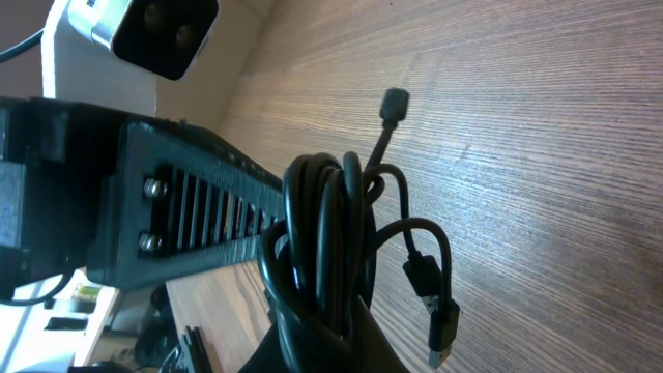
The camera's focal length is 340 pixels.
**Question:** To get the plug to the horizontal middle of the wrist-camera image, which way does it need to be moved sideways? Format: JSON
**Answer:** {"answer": "left"}

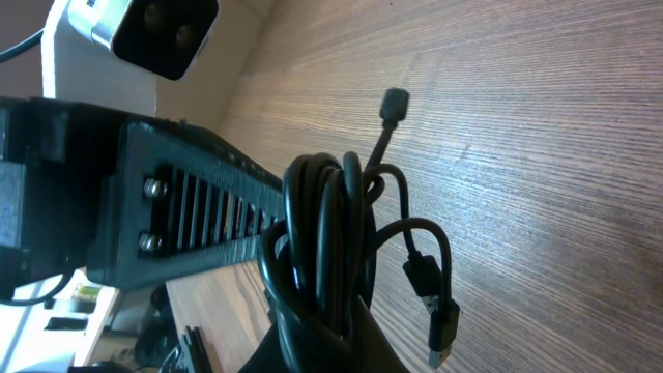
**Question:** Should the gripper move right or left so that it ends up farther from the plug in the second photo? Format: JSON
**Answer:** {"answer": "left"}

